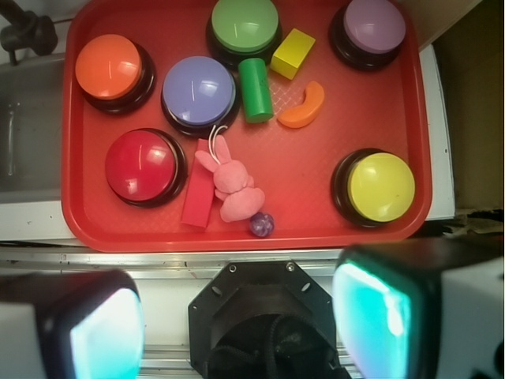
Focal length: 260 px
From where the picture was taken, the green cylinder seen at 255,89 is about 26.7 cm away.
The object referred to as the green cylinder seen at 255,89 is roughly 6.7 cm long.
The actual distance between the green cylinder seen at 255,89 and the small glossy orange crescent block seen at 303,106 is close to 5.7 cm.
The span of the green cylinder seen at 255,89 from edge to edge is 3.0 cm.
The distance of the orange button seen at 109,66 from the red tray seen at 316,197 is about 26.5 cm.
